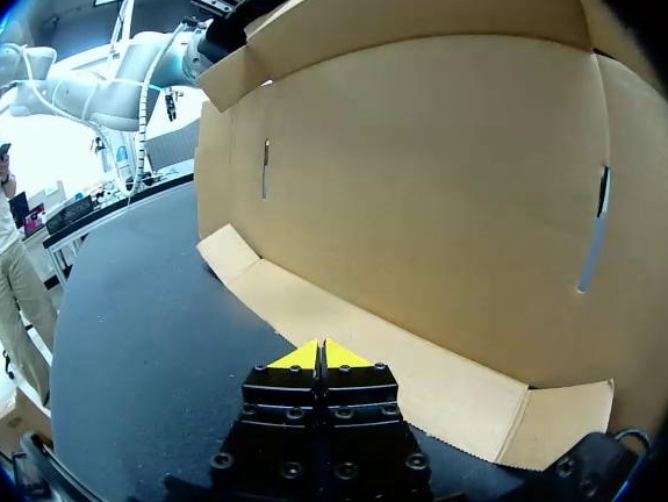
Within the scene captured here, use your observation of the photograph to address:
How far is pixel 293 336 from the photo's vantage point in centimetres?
12.0

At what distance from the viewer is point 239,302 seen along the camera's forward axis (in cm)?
14.2

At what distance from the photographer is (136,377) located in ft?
0.27

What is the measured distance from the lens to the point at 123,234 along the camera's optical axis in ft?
0.95

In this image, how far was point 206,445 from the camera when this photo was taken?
6.1cm

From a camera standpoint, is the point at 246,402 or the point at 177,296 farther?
the point at 177,296

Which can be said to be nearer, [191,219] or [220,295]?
[220,295]

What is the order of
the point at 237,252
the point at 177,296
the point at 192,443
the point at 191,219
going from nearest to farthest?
the point at 192,443, the point at 177,296, the point at 237,252, the point at 191,219

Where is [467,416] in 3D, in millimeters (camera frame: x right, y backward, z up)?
(58, -75, -70)

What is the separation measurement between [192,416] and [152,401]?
0.98 inches

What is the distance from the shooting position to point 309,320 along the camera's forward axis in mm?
132

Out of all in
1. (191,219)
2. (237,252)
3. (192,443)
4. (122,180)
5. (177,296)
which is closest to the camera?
(192,443)

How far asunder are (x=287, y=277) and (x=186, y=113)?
3.32m

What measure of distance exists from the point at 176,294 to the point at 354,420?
0.493ft

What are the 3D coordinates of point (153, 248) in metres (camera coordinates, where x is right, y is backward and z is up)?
(-0.206, -0.226, 0.005)

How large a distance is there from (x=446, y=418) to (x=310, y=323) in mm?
86

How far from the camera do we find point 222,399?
8.2cm

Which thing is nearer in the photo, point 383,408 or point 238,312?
point 383,408

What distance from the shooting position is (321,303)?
0.477ft

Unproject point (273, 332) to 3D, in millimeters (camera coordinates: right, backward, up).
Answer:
(-31, -119, -42)

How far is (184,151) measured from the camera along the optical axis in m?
2.34

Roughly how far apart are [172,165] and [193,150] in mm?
333

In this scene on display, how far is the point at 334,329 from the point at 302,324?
17 mm
